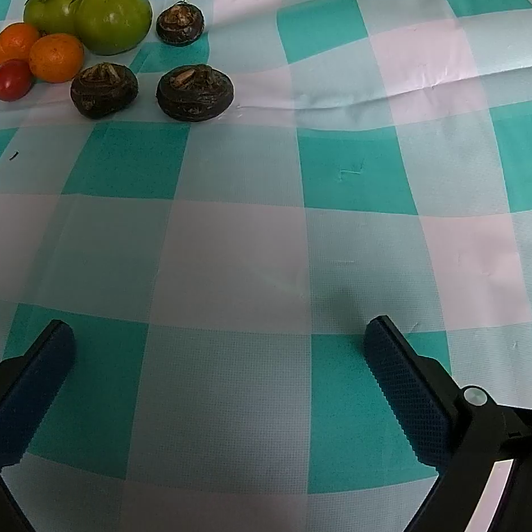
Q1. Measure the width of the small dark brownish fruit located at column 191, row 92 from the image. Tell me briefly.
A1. Maybe 4.1 centimeters.

